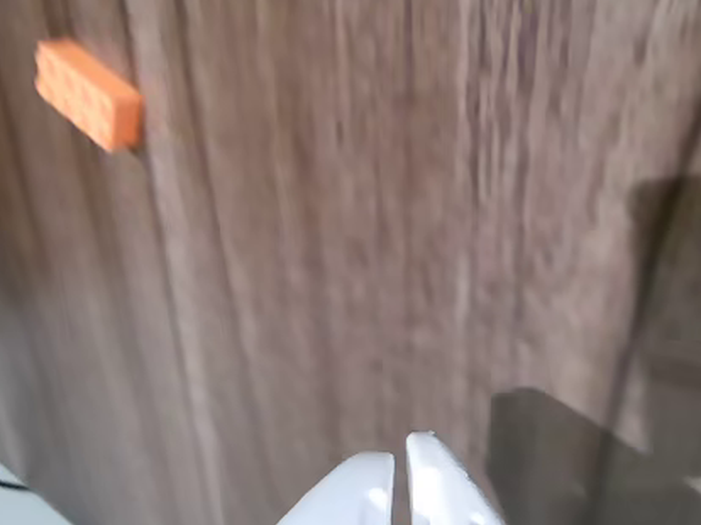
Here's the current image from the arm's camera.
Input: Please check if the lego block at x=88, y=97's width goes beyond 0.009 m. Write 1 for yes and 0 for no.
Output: 1
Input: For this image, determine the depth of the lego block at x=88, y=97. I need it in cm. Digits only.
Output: 16.9
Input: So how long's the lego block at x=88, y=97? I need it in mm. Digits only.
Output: 41
